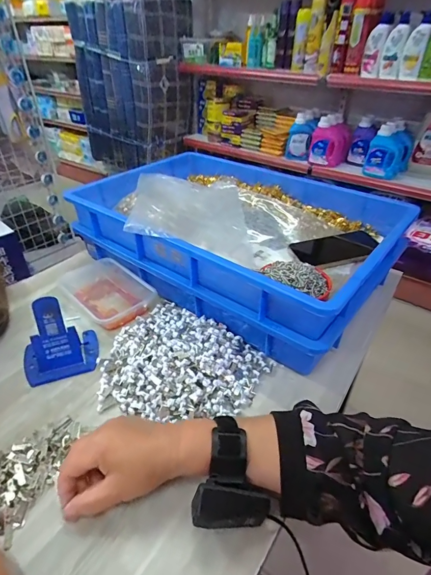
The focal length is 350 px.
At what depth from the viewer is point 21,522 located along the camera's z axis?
346 millimetres

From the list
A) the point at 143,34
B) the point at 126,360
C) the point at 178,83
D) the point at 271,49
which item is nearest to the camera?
the point at 126,360

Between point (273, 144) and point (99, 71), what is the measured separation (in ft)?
3.734

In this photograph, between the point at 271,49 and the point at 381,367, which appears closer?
the point at 381,367

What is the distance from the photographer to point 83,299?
0.642 metres

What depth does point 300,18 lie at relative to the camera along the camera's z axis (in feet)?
5.076

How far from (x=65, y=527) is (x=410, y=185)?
62.53 inches

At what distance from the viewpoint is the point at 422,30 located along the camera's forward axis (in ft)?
3.235

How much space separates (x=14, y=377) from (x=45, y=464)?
15.7cm

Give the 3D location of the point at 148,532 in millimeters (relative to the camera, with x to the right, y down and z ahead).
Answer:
(-66, 239, 341)

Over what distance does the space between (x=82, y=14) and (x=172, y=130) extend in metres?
0.739

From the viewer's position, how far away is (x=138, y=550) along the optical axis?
0.327 metres

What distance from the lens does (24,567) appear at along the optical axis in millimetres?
315

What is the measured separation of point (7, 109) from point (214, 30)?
4.354ft

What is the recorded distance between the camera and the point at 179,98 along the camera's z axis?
2.190 m

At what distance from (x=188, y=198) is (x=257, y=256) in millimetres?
174

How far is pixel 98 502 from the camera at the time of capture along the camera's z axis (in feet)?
1.073

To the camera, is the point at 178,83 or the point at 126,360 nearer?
the point at 126,360

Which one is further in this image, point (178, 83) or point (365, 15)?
point (178, 83)

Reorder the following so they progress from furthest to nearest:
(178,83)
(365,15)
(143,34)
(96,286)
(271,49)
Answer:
(178,83) > (143,34) > (271,49) > (365,15) > (96,286)

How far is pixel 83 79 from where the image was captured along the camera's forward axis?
217.2 centimetres

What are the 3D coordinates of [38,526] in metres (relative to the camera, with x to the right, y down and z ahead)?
(-0.173, 0.233, 0.342)

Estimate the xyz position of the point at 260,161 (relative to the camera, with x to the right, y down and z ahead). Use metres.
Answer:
(0.246, -0.687, 1.914)
